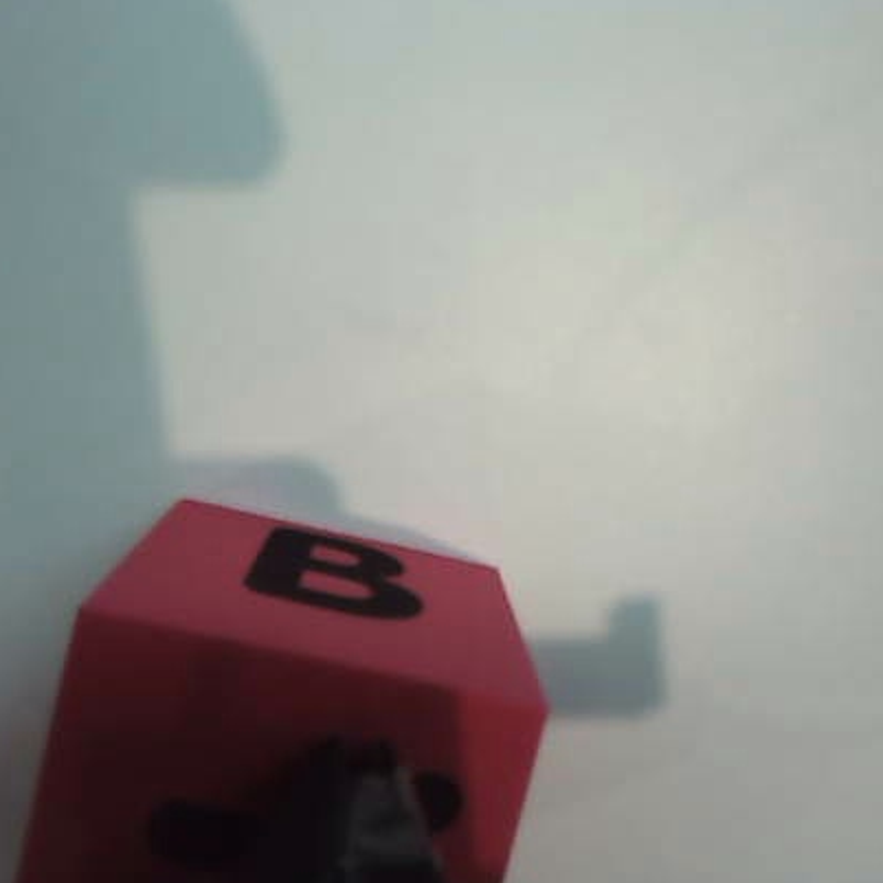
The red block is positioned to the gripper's left.
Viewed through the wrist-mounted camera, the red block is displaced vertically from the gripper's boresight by 0.2 inches up.
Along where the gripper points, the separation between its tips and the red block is 0.5 inches.
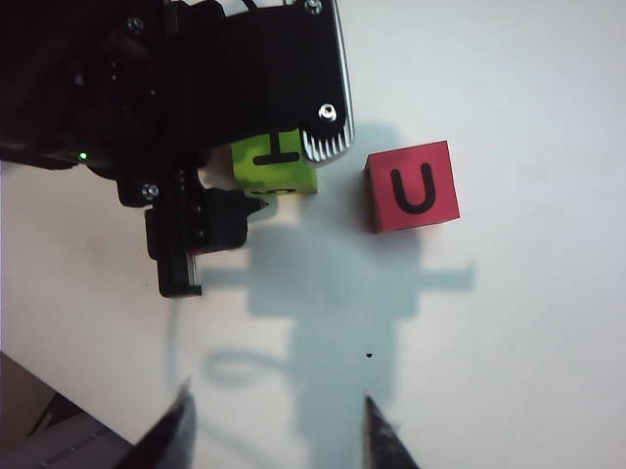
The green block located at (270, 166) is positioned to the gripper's left.
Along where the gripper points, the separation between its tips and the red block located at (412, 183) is 7.7 inches.
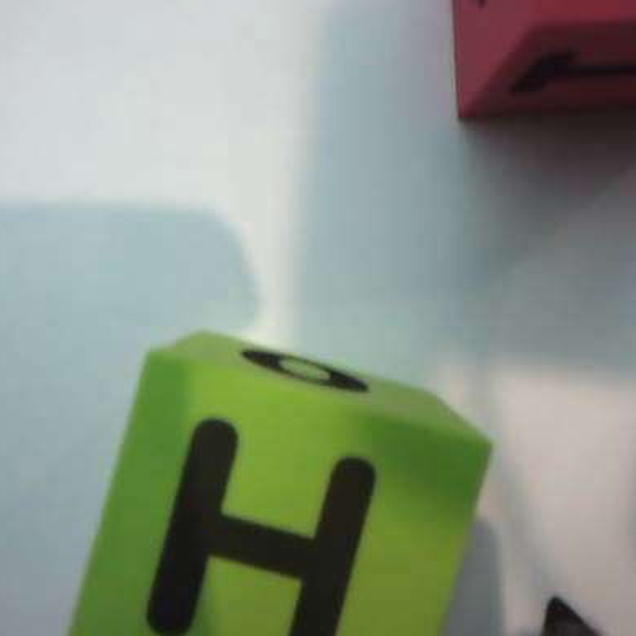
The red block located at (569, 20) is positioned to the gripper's right.
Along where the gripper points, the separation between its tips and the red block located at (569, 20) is 1.7 inches.
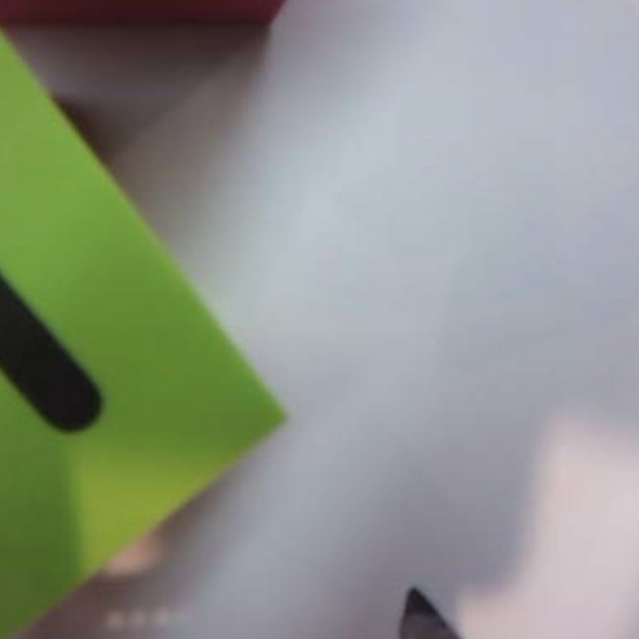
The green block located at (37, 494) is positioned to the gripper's left.
